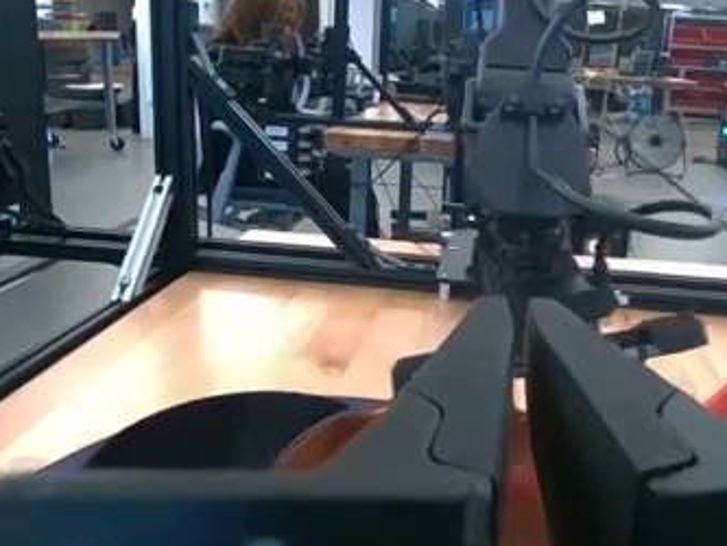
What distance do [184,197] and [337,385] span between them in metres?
0.341

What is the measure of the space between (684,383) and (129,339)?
1.649 ft

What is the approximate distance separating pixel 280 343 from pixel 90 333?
173mm

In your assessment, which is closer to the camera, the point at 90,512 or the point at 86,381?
the point at 90,512

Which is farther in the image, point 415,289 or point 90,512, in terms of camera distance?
point 415,289

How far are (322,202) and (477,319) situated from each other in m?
0.739

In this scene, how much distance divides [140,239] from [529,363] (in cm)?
73.2

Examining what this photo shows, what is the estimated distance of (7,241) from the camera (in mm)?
892

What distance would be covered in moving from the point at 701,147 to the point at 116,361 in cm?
502.5

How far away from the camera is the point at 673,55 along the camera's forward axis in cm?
463.3

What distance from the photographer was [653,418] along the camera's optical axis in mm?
65

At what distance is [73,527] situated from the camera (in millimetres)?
37

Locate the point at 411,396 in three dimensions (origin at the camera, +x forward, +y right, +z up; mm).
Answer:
(74, 5, -13)

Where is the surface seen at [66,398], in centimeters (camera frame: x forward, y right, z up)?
(57.6, -22.5, -9.5)

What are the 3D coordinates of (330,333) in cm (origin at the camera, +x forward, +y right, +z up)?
(69.9, -2.9, -5.7)

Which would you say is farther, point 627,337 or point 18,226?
point 18,226

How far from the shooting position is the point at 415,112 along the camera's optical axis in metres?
2.140

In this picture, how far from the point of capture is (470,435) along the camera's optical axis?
0.215ft

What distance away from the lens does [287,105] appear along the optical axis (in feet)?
7.229

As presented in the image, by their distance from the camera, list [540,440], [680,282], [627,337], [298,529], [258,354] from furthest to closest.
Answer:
[680,282], [258,354], [627,337], [540,440], [298,529]

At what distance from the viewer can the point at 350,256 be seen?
2.757 feet

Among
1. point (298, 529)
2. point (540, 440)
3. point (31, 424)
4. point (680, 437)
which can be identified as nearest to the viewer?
point (298, 529)

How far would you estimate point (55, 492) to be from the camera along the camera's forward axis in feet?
0.124
